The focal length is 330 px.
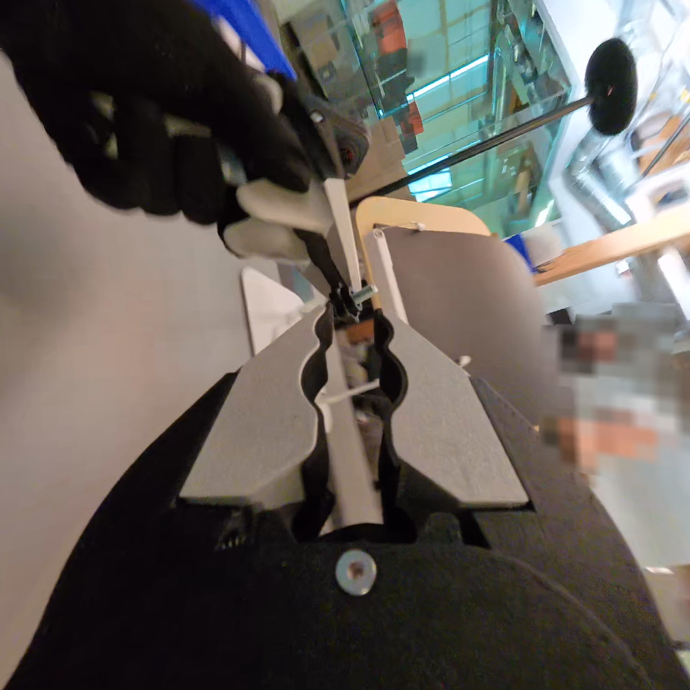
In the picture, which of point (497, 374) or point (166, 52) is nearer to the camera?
point (166, 52)

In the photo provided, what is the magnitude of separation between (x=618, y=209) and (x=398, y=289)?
12.632 ft

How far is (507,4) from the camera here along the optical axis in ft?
13.55

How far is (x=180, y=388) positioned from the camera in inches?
11.33

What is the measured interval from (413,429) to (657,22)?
393.6cm

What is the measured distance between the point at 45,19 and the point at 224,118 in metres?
0.07

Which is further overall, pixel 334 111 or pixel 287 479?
pixel 334 111

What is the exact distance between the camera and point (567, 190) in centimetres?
373.8

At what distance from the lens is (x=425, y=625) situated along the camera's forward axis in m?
0.04

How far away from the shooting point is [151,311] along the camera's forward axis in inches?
11.21

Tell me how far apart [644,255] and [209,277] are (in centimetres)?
339.2

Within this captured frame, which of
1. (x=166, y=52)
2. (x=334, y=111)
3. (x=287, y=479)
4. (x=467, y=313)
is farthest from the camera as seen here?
(x=467, y=313)

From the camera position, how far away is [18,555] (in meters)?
0.17

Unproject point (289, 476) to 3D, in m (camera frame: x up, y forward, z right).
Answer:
(-0.026, 0.068, -0.011)

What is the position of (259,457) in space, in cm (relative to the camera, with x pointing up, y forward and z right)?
(-2.4, 7.2, -1.8)

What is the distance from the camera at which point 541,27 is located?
11.576 ft

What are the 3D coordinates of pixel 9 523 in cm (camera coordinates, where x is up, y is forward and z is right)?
(-8.7, 16.9, -16.4)

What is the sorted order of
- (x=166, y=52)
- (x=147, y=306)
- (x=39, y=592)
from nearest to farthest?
(x=166, y=52)
(x=39, y=592)
(x=147, y=306)

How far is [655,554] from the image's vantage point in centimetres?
347.0

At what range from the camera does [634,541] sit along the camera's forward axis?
353.7cm

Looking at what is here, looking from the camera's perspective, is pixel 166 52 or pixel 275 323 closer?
pixel 166 52

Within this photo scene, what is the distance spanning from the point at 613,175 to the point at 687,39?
973mm

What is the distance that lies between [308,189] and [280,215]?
0.077ft
